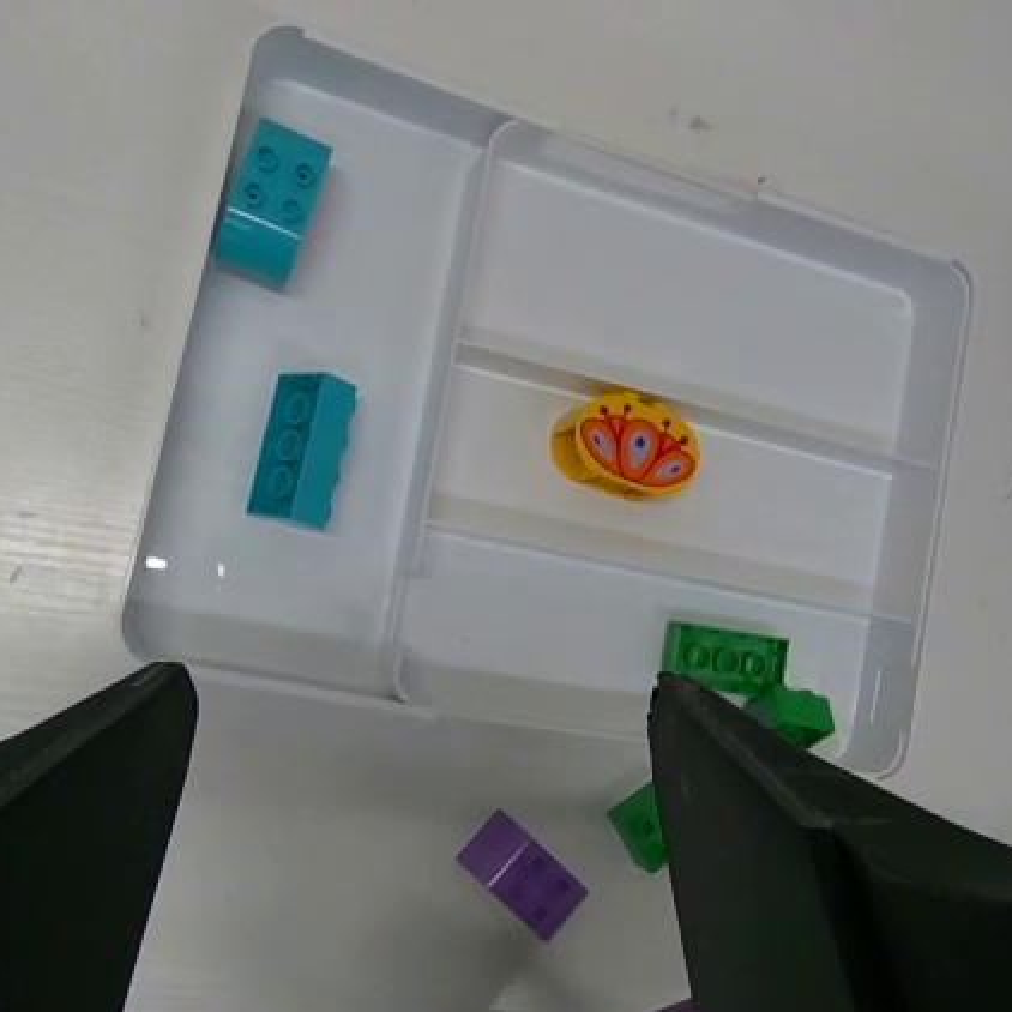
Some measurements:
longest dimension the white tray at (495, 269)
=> Lengthwise, the white tray at (495, 269) comes in at around 14.7 in.
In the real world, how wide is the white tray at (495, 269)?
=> From the image, the width of the white tray at (495, 269) is estimated at 10.5 in.
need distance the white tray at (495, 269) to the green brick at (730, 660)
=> Taking depth into account, the white tray at (495, 269) and the green brick at (730, 660) are 8.8 in apart.
